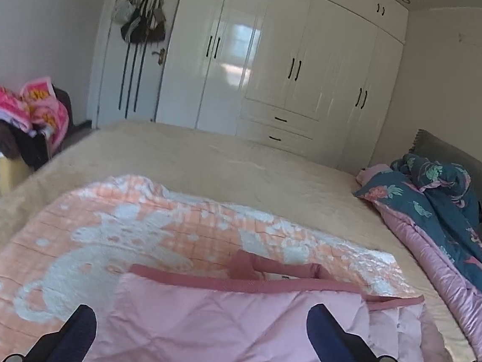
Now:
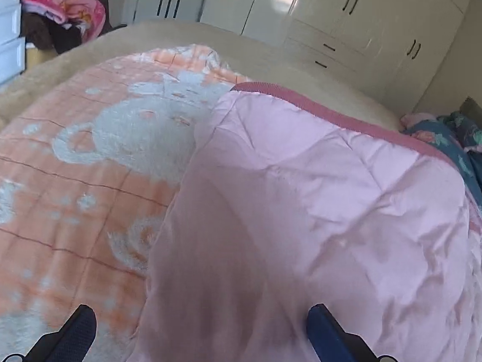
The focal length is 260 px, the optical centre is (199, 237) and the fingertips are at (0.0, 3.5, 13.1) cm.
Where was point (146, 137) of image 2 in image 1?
[84, 293]
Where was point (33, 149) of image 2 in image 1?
[0, 307]
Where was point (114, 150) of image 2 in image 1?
[60, 308]
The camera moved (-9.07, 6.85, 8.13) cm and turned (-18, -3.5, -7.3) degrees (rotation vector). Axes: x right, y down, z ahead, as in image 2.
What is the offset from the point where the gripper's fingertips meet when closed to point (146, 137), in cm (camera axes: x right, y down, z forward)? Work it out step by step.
In image 1: (84, 293)
Lens distortion: too large to triangulate
Depth by eye ≈ 29.8 cm
Right of the camera ≈ -6.6 cm
Down from the camera ≈ -12.2 cm
Offset = (right, down, depth) - fingertips = (-6.6, -12.2, 29.8) - (0.0, 3.5, 13.1) = (-6.6, -15.7, 16.7) cm
If I closed now, would that point be between the fingertips? no
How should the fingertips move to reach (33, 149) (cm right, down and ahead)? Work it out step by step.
In image 1: (0, 307)
Lens distortion: too large to triangulate
Depth by eye ≈ 23.5 cm
Right of the camera ≈ -18.6 cm
Down from the camera ≈ -9.8 cm
Offset = (right, down, depth) - fingertips = (-18.6, -9.8, 23.5) - (0.0, 3.5, 13.1) = (-18.6, -13.3, 10.4) cm
If I closed now, would that point be between the fingertips? no
